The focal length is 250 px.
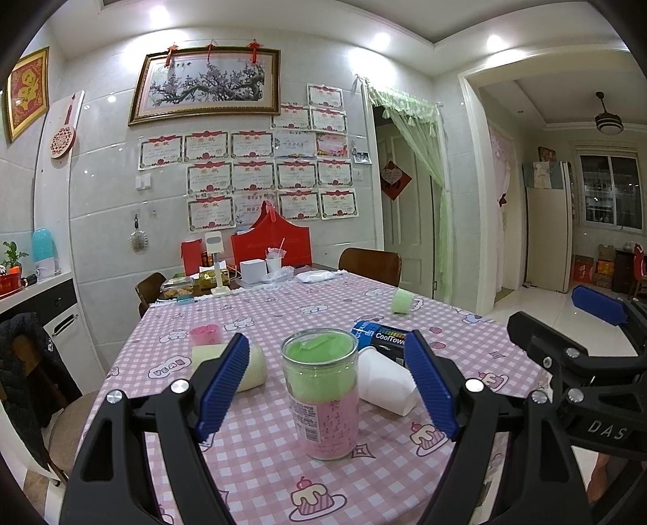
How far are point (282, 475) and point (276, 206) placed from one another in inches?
55.48

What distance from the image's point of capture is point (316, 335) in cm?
23.9

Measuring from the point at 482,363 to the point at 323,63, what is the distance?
2034mm

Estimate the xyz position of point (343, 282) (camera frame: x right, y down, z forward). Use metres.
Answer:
(0.065, 0.045, 0.929)

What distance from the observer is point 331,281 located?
956mm

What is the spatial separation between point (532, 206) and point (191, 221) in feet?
12.463

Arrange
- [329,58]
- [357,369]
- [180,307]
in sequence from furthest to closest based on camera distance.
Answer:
[329,58] → [180,307] → [357,369]

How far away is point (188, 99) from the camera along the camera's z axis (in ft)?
3.464

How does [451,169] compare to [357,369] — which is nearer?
[357,369]

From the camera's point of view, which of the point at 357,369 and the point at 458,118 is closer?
the point at 357,369

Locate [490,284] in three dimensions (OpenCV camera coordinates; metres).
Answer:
(1.586, 0.143, 2.029)

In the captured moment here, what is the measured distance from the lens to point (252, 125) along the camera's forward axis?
1.286 meters

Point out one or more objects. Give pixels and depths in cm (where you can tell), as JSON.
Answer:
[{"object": "pink checked tablecloth", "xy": [263, 452], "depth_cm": 21.7}, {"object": "clear cup", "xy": [321, 391]}, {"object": "pink cup", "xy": [206, 334], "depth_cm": 38.7}, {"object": "cream roll", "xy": [256, 371], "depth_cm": 32.0}]

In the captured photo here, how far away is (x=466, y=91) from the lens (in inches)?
63.93

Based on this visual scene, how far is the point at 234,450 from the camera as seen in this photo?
0.214m

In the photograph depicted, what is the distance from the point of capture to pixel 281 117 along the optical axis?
1356 mm

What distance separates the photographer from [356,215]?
5.587ft

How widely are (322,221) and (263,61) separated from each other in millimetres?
1226
